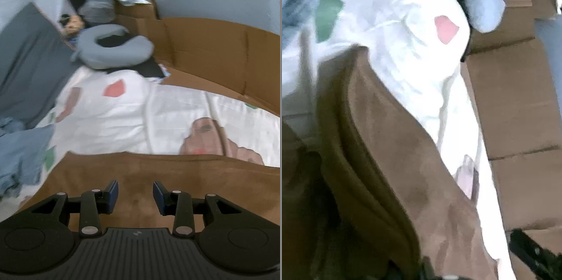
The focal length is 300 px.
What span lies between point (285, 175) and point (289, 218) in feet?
0.119

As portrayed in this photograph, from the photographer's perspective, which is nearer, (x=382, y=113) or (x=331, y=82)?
(x=331, y=82)

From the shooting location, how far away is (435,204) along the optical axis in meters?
0.412

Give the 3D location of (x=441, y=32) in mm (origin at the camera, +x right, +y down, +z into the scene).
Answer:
(36, -197, 502)

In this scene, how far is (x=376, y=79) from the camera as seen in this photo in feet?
1.166

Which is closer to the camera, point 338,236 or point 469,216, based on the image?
point 338,236

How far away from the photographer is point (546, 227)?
2.304ft

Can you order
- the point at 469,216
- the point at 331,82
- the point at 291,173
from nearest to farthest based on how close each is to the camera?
the point at 291,173, the point at 331,82, the point at 469,216

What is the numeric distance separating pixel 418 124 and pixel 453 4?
0.267 meters

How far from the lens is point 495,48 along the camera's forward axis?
73.2 cm

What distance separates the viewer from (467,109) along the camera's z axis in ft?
2.056

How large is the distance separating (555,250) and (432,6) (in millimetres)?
660

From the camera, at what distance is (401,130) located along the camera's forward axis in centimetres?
37.0

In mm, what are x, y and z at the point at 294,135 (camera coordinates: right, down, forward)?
(-114, -7, 245)

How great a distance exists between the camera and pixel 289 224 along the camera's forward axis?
0.714 feet

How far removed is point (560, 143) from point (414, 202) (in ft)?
1.581

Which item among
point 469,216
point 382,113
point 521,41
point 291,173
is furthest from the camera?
point 521,41

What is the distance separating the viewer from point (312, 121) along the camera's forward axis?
0.872 ft

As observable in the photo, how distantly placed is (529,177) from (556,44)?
366 millimetres

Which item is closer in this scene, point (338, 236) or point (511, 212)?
point (338, 236)

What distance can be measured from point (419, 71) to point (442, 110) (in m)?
0.087

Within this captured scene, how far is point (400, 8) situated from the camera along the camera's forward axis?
0.427 m

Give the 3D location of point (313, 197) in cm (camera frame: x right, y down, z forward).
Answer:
(-10.0, 5.0, 24.8)
